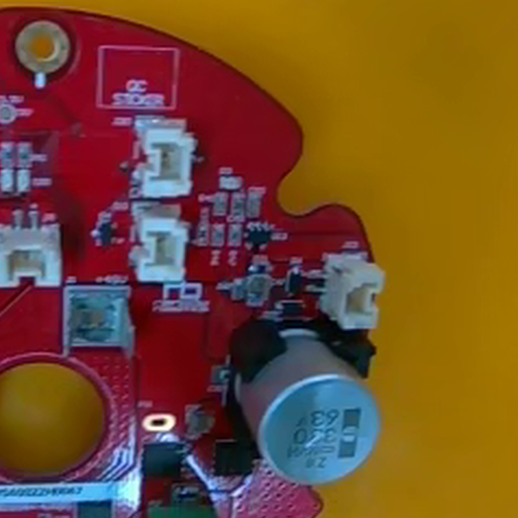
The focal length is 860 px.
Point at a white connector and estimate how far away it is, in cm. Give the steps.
Location: (349, 292)
Opposite edges: (348, 329), (356, 256)
Span in the image = √((356 - 348)² + (329 - 256)²) = 73 px
Real span ≈ 1.0 cm
Distance from the camera = focal length × real span / span in the image = 860 × 1.0 / 73 = 11.8 cm
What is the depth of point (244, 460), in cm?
12.4
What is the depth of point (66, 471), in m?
0.124
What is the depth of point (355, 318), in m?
0.111
